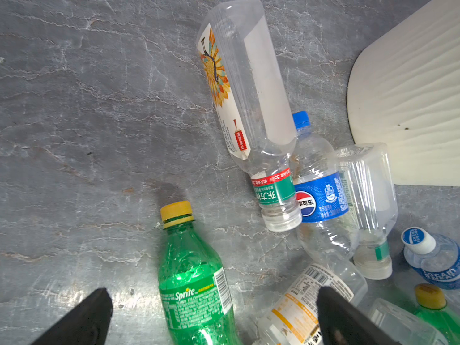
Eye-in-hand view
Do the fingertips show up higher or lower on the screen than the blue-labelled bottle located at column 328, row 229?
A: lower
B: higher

A

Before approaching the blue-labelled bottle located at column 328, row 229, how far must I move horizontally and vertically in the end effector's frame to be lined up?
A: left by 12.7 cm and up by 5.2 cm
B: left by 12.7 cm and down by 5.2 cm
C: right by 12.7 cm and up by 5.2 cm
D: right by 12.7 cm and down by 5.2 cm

D

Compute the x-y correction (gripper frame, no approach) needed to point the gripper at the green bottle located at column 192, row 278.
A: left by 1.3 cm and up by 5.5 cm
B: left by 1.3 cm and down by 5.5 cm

B

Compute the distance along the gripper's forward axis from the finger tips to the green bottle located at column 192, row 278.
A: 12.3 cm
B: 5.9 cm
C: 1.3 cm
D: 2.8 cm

B

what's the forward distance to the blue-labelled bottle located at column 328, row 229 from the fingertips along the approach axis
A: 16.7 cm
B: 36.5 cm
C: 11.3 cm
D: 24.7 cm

C

